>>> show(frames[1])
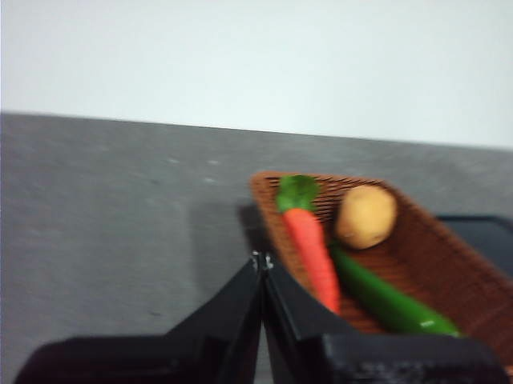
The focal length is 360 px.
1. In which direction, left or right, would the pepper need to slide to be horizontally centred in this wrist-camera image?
Left
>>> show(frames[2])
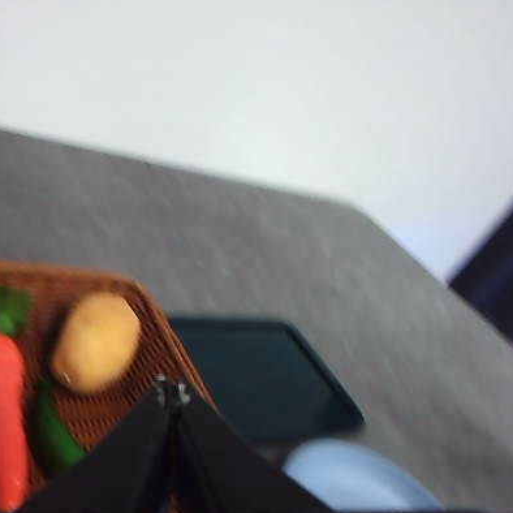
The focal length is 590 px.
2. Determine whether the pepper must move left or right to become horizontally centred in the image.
Right
